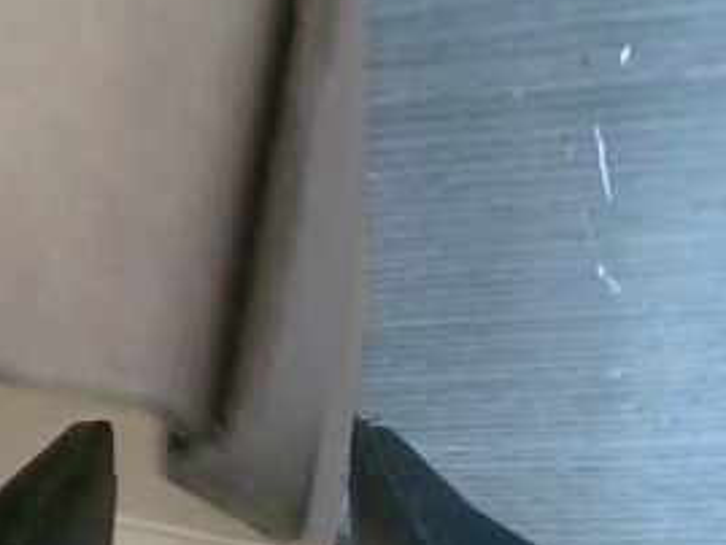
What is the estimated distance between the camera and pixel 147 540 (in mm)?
263

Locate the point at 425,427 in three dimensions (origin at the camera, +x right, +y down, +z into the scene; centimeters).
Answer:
(1.4, 3.7, 25.8)

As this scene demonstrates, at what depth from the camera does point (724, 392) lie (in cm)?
25.3

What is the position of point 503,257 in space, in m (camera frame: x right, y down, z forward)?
(0.032, -0.003, 0.255)

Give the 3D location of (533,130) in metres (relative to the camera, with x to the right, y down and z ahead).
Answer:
(0.039, -0.033, 0.253)

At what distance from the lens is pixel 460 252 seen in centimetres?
25.5

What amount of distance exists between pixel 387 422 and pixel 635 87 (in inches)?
3.79

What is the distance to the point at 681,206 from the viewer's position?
0.825 feet

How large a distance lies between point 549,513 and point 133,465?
0.102 metres

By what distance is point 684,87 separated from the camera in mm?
250

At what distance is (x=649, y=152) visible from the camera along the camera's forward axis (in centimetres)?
25.1

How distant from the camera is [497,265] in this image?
0.836 ft

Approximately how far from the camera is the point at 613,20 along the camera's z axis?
251 mm

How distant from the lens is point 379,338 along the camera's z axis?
0.257 metres
